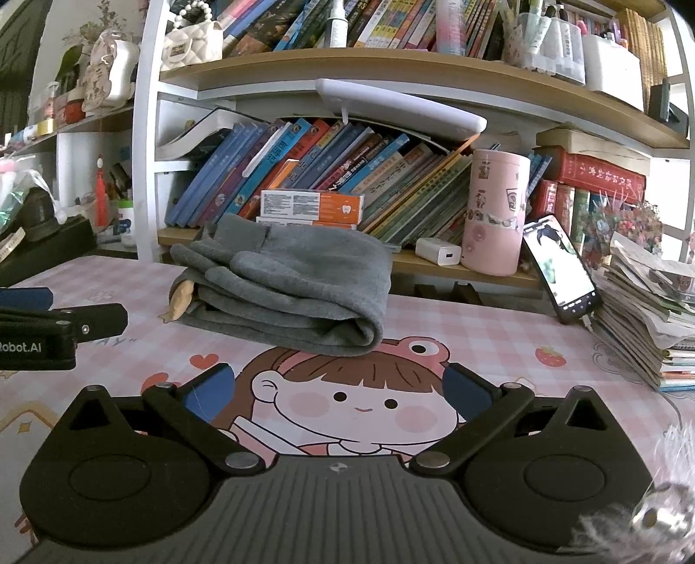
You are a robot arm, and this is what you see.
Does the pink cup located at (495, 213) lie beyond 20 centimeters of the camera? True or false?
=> true
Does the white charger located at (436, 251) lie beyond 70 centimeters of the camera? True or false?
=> false
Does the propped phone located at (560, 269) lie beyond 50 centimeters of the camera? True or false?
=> false
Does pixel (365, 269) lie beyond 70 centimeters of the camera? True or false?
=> false
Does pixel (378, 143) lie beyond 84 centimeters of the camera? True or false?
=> false
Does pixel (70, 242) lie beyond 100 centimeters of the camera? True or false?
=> false
